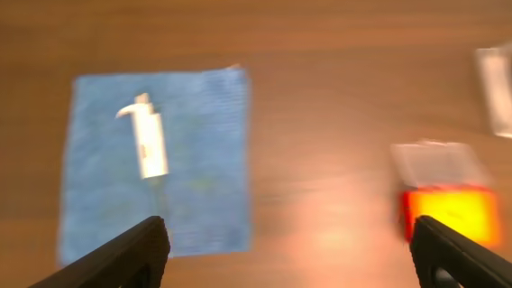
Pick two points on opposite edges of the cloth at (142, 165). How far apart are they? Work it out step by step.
Actual size ≈ 30.5 cm
Edges: (63, 170), (246, 160)
Size in pixels = √((246 - 63)² + (170 - 160)²) = 183 px
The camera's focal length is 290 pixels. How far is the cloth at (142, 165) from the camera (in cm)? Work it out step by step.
Depth = focal length · actual size / size in pixels = 290 · 30.5 / 183 = 48.3 cm
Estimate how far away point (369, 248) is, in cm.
48.2
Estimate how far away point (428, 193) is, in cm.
44.7
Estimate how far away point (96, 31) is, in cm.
54.2
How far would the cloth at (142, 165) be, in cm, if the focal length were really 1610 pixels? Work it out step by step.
Depth = focal length · actual size / size in pixels = 1610 · 30.5 / 183 = 268.3 cm
